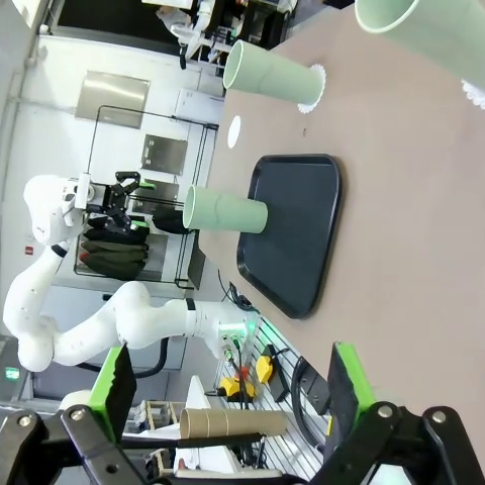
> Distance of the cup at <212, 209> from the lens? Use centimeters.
68.4
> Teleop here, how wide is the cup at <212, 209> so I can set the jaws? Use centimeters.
6.9
